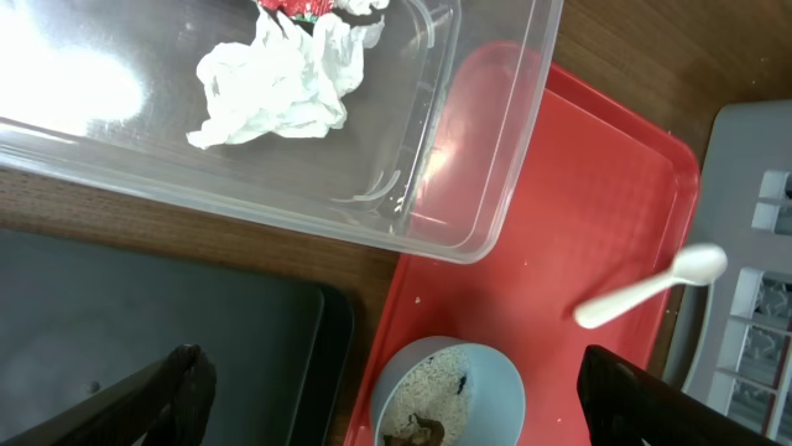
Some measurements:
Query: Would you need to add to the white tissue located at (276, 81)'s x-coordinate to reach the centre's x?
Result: Yes.
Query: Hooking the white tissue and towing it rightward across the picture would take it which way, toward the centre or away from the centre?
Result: Toward the centre.
